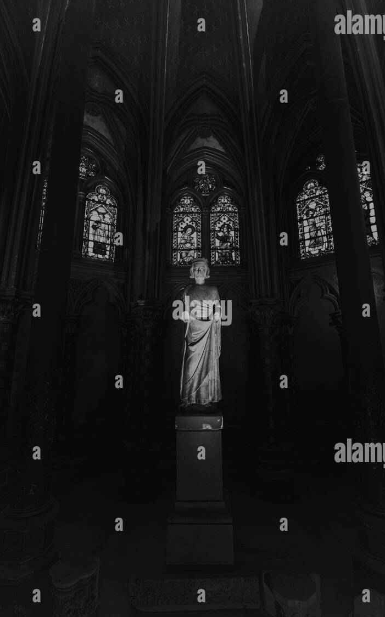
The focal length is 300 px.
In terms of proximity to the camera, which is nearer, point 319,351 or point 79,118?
point 79,118

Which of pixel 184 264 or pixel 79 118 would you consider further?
pixel 184 264

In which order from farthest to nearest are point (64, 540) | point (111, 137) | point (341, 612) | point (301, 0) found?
point (111, 137)
point (301, 0)
point (64, 540)
point (341, 612)

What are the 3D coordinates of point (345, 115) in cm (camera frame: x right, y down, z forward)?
(222, -276, 459)

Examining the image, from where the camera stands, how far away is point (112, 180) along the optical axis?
37.6ft

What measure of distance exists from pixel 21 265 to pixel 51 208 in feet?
11.5

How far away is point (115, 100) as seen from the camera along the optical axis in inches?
407

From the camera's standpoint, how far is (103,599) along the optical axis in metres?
3.30

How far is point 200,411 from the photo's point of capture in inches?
163

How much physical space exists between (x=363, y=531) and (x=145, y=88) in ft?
40.3

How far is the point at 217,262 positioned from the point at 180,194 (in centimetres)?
312

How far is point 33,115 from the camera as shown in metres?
8.06

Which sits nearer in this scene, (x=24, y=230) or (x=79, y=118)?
(x=79, y=118)

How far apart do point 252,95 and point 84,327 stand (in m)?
9.06

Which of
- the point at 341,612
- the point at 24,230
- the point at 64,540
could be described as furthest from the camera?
the point at 24,230

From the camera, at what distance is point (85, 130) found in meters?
10.8

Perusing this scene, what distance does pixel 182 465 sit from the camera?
395 centimetres

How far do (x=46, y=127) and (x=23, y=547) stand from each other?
8.85 meters

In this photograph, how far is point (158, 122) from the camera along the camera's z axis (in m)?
10.2

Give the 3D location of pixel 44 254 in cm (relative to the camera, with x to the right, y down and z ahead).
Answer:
(-195, -68, 417)

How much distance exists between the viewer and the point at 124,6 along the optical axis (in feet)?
31.2

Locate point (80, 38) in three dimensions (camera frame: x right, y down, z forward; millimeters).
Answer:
(-1736, -4188, 5248)

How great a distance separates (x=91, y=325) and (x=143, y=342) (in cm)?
244
